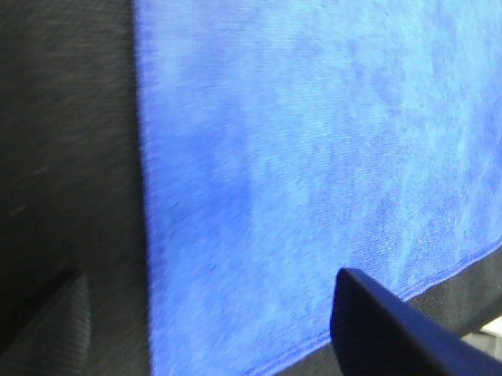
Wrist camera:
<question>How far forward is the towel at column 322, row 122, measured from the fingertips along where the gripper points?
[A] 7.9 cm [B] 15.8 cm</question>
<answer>[A] 7.9 cm</answer>
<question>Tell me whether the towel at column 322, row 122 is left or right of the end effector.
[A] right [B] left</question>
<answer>[A] right</answer>
